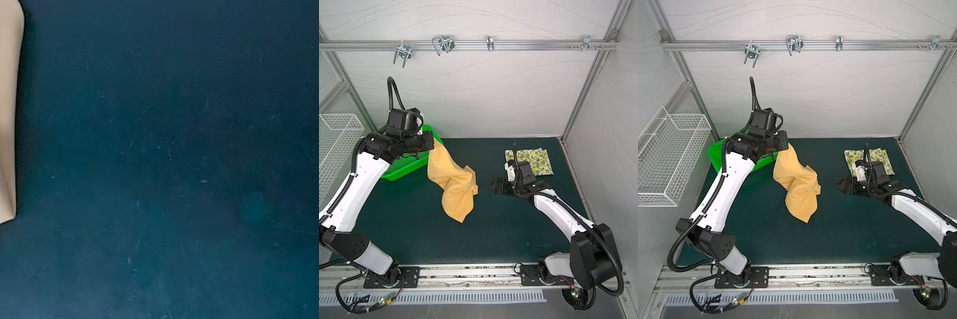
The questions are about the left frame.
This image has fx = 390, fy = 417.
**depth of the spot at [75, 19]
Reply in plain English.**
Roughly 26 centimetres from the viewpoint.

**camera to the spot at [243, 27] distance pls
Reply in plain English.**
Maybe 23 centimetres.

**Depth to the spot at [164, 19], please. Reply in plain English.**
Its depth is about 24 centimetres.

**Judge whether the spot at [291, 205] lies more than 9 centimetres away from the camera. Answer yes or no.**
yes

